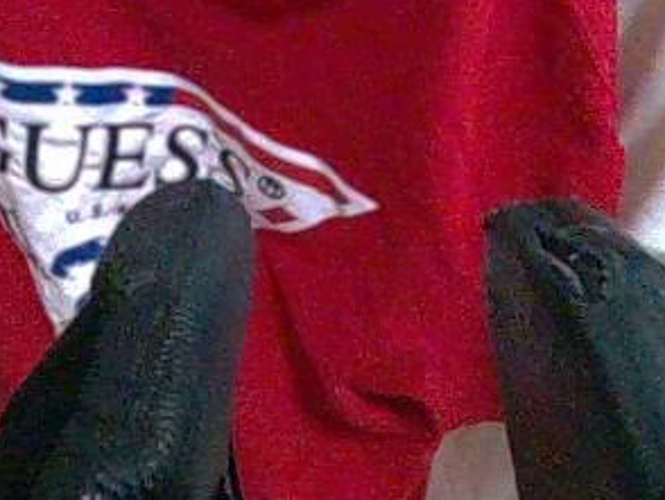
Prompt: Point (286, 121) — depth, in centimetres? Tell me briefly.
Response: Point (286, 121) appears at a camera distance of 32.9 cm.

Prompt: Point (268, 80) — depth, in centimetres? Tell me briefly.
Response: Point (268, 80) appears at a camera distance of 31.6 cm.

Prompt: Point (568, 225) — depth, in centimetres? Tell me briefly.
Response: Point (568, 225) appears at a camera distance of 8.5 cm.

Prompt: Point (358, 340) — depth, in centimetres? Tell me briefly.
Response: Point (358, 340) appears at a camera distance of 37.8 cm.

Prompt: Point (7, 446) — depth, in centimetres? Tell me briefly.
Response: Point (7, 446) appears at a camera distance of 6.6 cm.

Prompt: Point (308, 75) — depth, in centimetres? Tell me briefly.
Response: Point (308, 75) appears at a camera distance of 30.7 cm.

